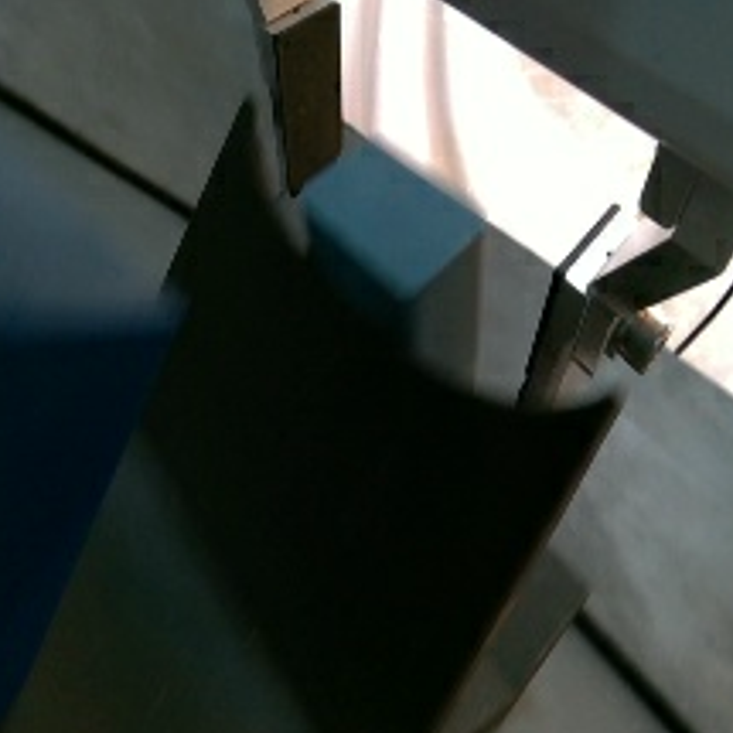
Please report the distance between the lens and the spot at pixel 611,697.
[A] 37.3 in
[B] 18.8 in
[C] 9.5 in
C
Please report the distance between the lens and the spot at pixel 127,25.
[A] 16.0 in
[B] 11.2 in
A
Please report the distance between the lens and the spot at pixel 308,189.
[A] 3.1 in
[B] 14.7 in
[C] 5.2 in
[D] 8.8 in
C
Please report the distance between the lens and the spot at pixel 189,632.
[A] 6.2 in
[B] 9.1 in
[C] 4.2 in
C
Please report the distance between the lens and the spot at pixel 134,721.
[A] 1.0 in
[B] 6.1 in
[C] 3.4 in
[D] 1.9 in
C
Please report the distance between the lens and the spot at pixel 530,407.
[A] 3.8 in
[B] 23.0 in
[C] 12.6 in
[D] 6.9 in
A
